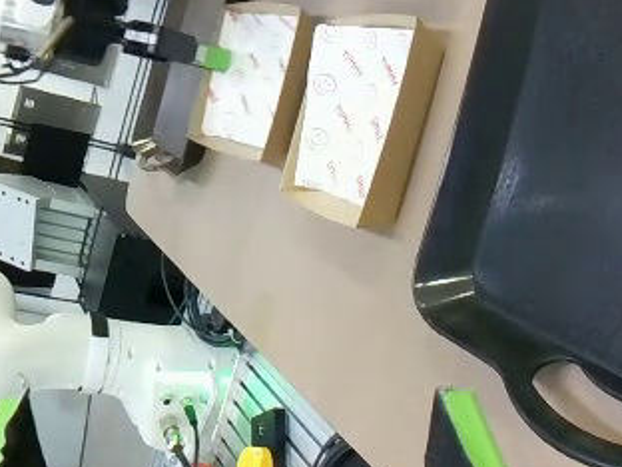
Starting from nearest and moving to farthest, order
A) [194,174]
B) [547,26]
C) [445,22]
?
[547,26]
[445,22]
[194,174]

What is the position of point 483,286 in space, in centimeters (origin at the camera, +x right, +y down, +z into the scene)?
(9.5, 2.9, 39.1)

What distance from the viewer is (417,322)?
0.44 m

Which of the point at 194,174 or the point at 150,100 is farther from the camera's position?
the point at 150,100

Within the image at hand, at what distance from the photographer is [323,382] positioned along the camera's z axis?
524 mm

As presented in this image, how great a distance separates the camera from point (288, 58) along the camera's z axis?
62.4cm

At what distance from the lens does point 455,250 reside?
1.321 feet

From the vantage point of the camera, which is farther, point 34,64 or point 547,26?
point 34,64

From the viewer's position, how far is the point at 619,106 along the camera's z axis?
0.33 m

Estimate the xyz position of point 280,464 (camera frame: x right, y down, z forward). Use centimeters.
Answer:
(-3.2, 26.9, 81.7)

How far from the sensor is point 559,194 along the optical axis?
1.160 ft

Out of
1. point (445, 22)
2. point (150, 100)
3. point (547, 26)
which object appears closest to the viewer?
point (547, 26)

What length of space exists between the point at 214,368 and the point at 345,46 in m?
0.59

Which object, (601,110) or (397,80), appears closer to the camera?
(601,110)

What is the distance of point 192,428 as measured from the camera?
0.97 metres

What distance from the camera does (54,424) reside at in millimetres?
4339

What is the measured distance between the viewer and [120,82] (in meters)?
4.16

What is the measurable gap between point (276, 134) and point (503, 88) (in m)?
0.29

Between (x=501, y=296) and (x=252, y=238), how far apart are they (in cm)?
34.3

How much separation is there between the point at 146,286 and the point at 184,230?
0.99 m

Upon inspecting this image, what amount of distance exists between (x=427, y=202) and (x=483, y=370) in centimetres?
12.1

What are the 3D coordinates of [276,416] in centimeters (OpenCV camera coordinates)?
(-3.9, 21.7, 84.4)

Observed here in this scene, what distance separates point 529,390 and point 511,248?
89mm
